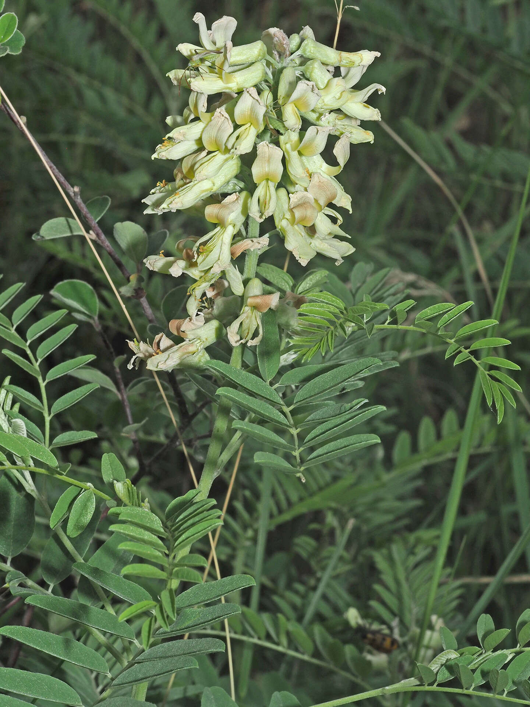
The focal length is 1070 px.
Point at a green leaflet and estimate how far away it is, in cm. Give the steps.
Position in the image: (82, 614)
Edges: (28, 597), (133, 632)
Apparent size = √((133 - 28)² + (632 - 597)²) = 111 px
Actual size ≈ 2.1 cm
Distance = focal length · actual size / apparent size = 1070 · 2.1 / 111 = 20.2 cm
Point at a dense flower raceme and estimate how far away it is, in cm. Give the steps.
Position in the image: (254, 165)
Edges: (191, 363), (304, 27)
Apparent size = √((304 - 191)² + (363 - 27)²) = 354 px
Actual size ≈ 7.4 cm
Distance = focal length · actual size / apparent size = 1070 · 7.4 / 354 = 22.4 cm
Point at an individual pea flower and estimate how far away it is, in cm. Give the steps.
Position in the image: (198, 181)
Edges: (145, 213), (236, 155)
Apparent size = √((236 - 145)² + (213 - 155)²) = 108 px
Actual size ≈ 2.2 cm
Distance = focal length · actual size / apparent size = 1070 · 2.2 / 108 = 21.8 cm
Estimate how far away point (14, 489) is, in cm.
23.2
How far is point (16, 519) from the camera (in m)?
0.23
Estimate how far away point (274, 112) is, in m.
0.22
